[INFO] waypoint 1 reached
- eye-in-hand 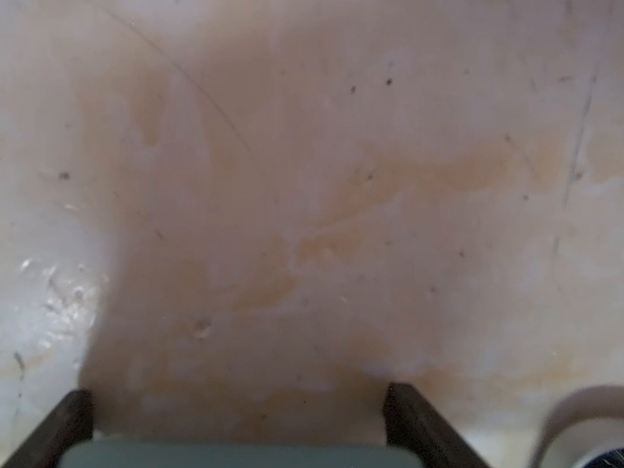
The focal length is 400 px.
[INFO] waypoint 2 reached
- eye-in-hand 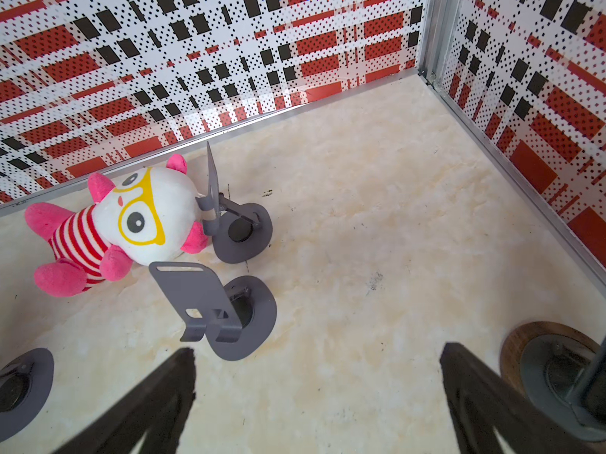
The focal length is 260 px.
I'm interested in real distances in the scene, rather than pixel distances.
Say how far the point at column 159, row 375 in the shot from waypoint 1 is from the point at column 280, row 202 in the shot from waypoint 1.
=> Approximately 0.049 m
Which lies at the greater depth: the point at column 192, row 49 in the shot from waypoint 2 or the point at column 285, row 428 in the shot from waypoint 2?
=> The point at column 192, row 49 in the shot from waypoint 2
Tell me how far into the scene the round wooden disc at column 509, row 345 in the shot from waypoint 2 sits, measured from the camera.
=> Approximately 0.224 m
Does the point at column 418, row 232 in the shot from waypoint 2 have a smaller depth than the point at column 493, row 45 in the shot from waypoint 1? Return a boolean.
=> False
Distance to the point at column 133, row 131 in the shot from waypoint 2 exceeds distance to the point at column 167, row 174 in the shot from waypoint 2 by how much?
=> Approximately 0.163 m
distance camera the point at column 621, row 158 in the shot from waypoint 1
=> Approximately 0.096 m
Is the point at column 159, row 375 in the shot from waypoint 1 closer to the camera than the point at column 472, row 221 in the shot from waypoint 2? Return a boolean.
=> True
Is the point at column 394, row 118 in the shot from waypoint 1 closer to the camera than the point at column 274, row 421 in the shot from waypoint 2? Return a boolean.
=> True
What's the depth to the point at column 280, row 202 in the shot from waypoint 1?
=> Approximately 0.085 m
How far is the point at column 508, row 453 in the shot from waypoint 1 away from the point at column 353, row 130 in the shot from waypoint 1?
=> Approximately 0.092 m
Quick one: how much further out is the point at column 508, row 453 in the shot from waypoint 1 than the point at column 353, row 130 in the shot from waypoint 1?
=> Approximately 0.038 m
